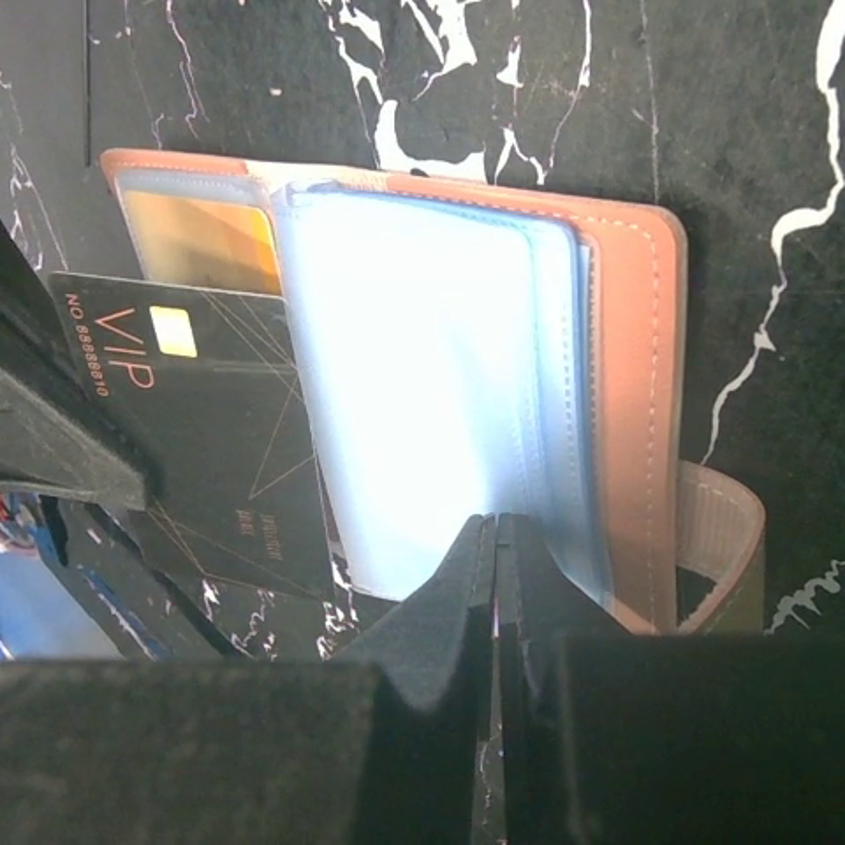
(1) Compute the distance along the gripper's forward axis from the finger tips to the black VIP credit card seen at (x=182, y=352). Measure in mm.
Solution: 37
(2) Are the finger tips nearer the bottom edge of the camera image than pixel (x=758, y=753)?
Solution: no
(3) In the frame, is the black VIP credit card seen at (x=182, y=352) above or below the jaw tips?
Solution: above
